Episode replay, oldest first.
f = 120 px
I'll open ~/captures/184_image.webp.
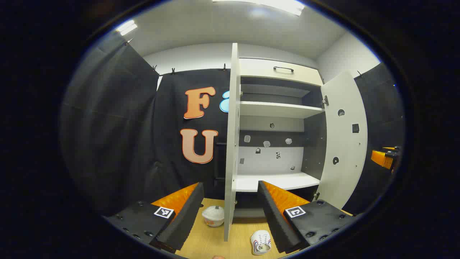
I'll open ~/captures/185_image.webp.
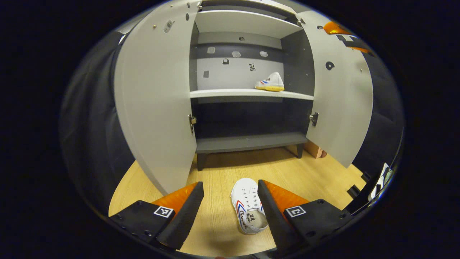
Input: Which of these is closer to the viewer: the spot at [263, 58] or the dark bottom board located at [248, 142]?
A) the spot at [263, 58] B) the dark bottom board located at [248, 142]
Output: B
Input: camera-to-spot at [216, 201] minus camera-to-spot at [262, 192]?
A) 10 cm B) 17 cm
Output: B
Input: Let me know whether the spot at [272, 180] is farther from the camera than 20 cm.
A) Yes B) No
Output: A
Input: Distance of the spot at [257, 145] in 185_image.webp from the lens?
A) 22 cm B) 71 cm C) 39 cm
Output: C
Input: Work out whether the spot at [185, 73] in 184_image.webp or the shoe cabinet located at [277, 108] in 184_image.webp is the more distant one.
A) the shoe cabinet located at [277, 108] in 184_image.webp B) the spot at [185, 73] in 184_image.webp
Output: B
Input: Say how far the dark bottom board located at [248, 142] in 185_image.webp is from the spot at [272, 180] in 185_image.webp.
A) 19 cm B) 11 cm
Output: A
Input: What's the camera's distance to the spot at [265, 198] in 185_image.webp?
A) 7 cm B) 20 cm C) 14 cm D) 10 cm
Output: D
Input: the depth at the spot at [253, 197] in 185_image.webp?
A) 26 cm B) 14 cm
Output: A
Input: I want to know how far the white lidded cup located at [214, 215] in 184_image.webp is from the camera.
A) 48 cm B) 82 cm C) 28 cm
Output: A
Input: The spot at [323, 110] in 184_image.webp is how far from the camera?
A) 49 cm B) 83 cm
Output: A
